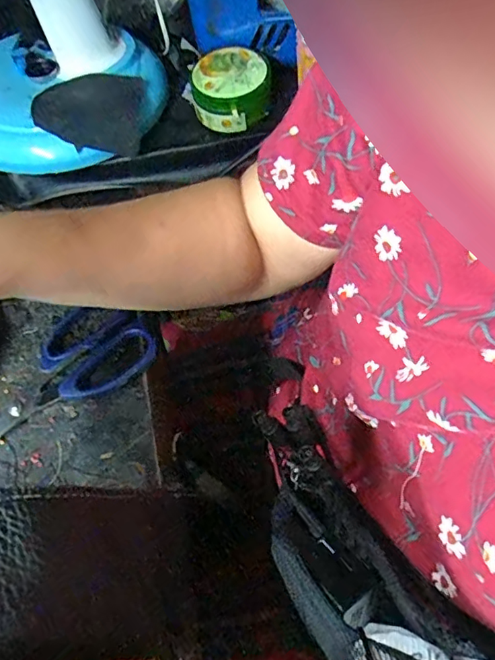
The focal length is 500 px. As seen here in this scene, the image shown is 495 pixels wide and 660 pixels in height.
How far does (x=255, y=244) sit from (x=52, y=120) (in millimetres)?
422

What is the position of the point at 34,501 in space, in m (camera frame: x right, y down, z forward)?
(-0.071, 0.057, 0.168)

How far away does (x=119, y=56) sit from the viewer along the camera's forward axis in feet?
2.17

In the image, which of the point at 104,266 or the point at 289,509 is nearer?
the point at 104,266

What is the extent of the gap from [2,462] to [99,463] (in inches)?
2.77

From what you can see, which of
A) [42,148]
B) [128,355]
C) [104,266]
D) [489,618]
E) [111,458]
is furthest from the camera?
[42,148]

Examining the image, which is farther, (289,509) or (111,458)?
(289,509)

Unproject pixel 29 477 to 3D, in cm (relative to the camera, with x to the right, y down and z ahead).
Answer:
(-15.0, 10.2, 34.7)

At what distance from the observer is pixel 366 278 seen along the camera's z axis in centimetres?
28.9

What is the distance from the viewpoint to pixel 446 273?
23.4 centimetres

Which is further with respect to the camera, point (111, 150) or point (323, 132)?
point (111, 150)

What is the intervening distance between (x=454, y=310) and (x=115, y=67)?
61.1 cm

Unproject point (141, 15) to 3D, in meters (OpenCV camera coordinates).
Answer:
(-0.160, -0.475, 0.756)

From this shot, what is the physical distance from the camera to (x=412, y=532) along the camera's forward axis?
29.5 cm

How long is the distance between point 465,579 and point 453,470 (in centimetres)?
5.4

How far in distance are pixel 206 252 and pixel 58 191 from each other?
42.3cm

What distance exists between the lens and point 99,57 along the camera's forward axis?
0.72 m

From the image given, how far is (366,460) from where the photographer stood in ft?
1.09

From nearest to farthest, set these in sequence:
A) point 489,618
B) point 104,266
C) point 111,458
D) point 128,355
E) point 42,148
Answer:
point 489,618 < point 104,266 < point 111,458 < point 128,355 < point 42,148

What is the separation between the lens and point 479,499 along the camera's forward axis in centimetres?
23.6

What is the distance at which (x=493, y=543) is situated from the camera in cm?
22.7

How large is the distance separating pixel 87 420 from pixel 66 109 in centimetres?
46.1

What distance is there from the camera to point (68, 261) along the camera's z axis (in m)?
0.28
